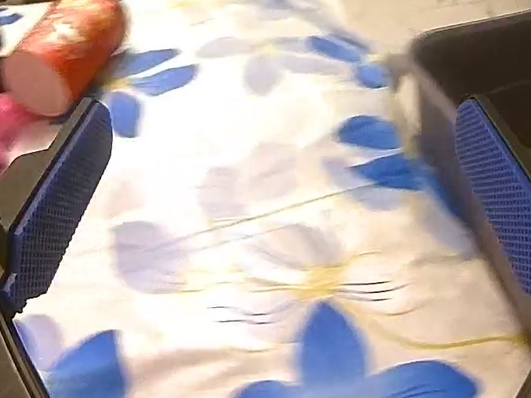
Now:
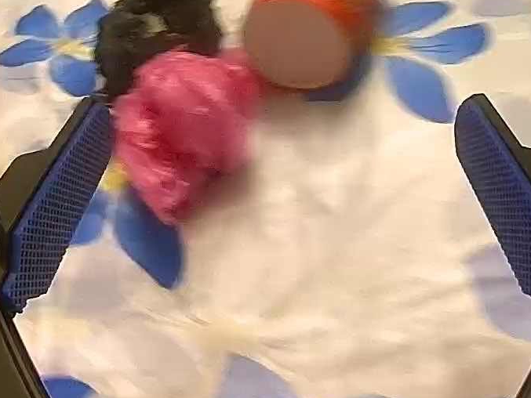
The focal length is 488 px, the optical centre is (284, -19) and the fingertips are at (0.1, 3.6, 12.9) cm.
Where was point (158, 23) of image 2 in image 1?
out of view
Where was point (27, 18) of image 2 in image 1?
out of view
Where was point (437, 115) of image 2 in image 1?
[127, 132]
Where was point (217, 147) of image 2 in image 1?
out of view
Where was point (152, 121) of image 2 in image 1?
out of view
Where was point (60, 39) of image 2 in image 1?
out of view
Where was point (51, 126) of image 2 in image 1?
out of view
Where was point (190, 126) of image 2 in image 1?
out of view
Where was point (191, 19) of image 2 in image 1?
out of view
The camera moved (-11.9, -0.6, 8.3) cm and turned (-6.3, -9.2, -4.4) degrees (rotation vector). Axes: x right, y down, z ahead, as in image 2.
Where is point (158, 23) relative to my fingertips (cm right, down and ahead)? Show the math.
In image 1: out of view, so can't triangulate
Depth by eye ≈ 21.2 cm
Right of the camera = (x − centre x) × depth / focal length = (158 − 284) × 21.2 / 488 = -5.5 cm
Down from the camera = (y − centre y) × depth / focal length = (23 − (-19)) × 21.2 / 488 = 1.8 cm
Offset = (right, down, depth) − fingertips = (-5.5, 1.8, 21.2) − (0.1, 3.6, 12.9) = (-5.6, -1.8, 8.3) cm
Would closing now pinch that exact spot? no
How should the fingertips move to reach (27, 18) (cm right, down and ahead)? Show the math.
In image 1: out of view, so can't triangulate
Depth by eye ≈ 30.5 cm
Right of the camera ≈ -17.9 cm
Down from the camera ≈ 2.6 cm
Offset = (right, down, depth) − fingertips = (-17.9, 2.6, 30.5) − (0.1, 3.6, 12.9) = (-18.0, -1.0, 17.6) cm
Would closing now pinch that exact spot? no
